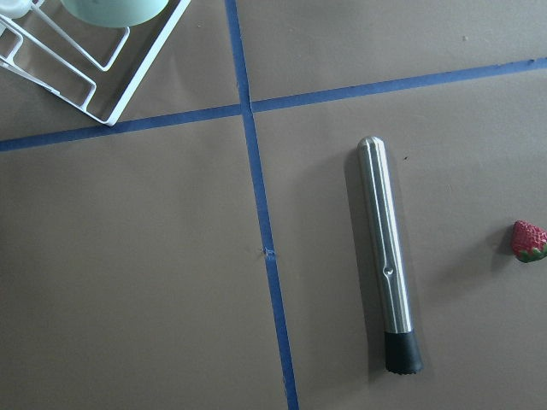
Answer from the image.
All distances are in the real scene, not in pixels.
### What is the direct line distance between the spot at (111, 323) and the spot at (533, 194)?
40 centimetres

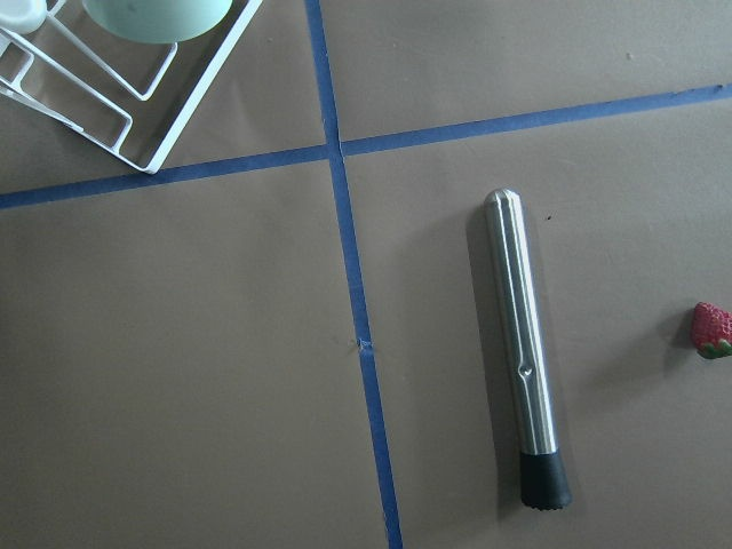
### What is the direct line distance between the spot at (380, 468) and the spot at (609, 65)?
31 centimetres

